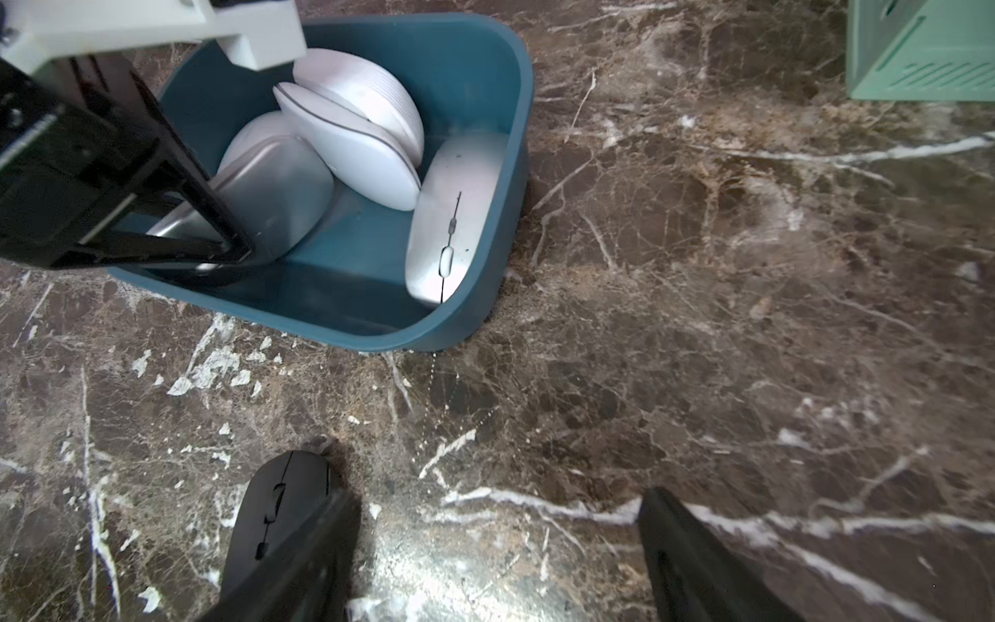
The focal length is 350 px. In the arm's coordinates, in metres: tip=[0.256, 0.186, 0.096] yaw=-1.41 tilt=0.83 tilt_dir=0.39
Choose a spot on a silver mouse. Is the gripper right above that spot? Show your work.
Silver mouse: at (280, 198)
Where the gripper would land: (536, 482)
Error right in the image ~ -0.141 m
Error up in the image ~ 0.143 m
Image right, in the arm's axes = (cos(yaw), sin(yaw)) = (cos(-1.41), sin(-1.41)) = (0.160, -0.987)
Image up, in the arm's axes = (-sin(yaw), cos(yaw)) = (0.987, 0.160)
Move = error right * image right + error up * image up = -0.141 * (0.160, -0.987) + 0.143 * (0.987, 0.160) = (0.119, 0.162) m
Target = tip + move = (0.256, 0.186) + (0.119, 0.162) = (0.375, 0.348) m
Distance to move = sqrt(0.119**2 + 0.162**2) = 0.201 m
Lined up (within 0.02 m)? 0.201 >= 0.02, so no
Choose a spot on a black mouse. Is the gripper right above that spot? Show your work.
Black mouse: at (280, 506)
Where the gripper would land: (536, 482)
Error right in the image ~ -0.127 m
Error up in the image ~ -0.013 m
Image right, in the arm's axes = (cos(yaw), sin(yaw)) = (cos(-1.41), sin(-1.41)) = (0.160, -0.987)
Image up, in the arm's axes = (-sin(yaw), cos(yaw)) = (0.987, 0.160)
Move = error right * image right + error up * image up = -0.127 * (0.160, -0.987) + (-0.013) * (0.987, 0.160) = (-0.033, 0.123) m
Target = tip + move = (0.256, 0.186) + (-0.033, 0.123) = (0.223, 0.309) m
Distance to move = sqrt((-0.033)**2 + 0.123**2) = 0.127 m
Lined up (within 0.02 m)? 0.127 >= 0.02, so no
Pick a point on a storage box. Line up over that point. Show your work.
Storage box: at (484, 76)
Where the gripper would land: (536, 482)
Error right in the image ~ -0.015 m
Error up in the image ~ 0.198 m
Image right, in the arm's axes = (cos(yaw), sin(yaw)) = (cos(-1.41), sin(-1.41)) = (0.160, -0.987)
Image up, in the arm's axes = (-sin(yaw), cos(yaw)) = (0.987, 0.160)
Move = error right * image right + error up * image up = -0.015 * (0.160, -0.987) + 0.198 * (0.987, 0.160) = (0.193, 0.046) m
Target = tip + move = (0.256, 0.186) + (0.193, 0.046) = (0.449, 0.232) m
Distance to move = sqrt(0.193**2 + 0.046**2) = 0.198 m
Lined up to begin with (within 0.02 m)? 0.198 >= 0.02, so no
